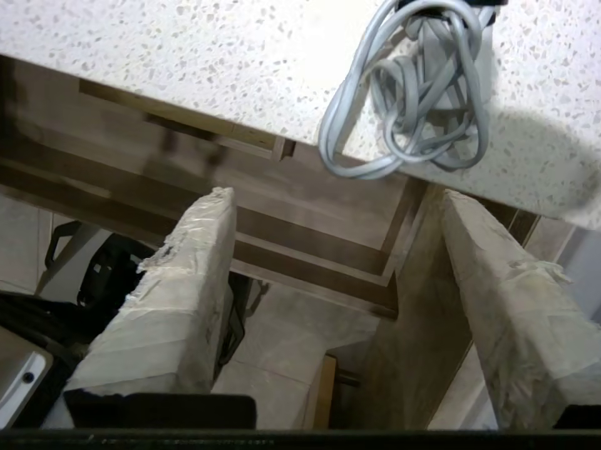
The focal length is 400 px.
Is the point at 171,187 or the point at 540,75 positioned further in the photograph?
the point at 171,187

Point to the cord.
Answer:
[412, 106]

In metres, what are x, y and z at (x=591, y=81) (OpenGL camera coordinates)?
(0.180, 0.089, -0.246)

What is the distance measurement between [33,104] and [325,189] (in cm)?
70.6

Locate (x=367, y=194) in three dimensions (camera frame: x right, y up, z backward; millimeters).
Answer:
(143, 66, -869)

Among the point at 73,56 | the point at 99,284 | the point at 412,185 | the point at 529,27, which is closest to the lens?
the point at 529,27

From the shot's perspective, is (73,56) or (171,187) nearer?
(73,56)

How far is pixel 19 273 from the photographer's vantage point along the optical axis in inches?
57.12

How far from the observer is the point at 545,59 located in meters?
0.25

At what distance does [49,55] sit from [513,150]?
34.0cm

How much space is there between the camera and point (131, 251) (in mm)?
1063

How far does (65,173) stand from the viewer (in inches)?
36.65

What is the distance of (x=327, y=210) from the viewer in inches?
35.43

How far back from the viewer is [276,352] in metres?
1.36

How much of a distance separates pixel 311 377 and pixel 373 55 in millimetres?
1271

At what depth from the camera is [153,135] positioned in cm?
91.5

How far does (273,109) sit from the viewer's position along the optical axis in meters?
0.29

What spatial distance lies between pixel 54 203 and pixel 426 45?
0.85m
